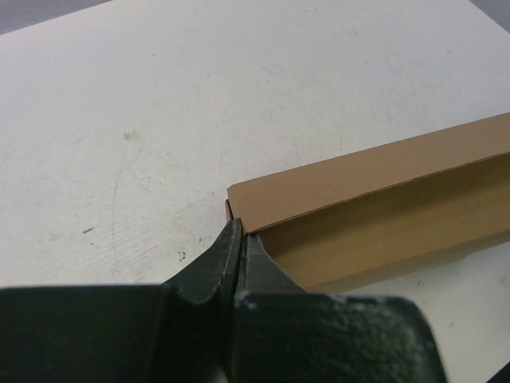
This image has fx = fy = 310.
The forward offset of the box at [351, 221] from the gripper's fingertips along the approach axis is 31 mm.
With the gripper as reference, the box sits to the right.
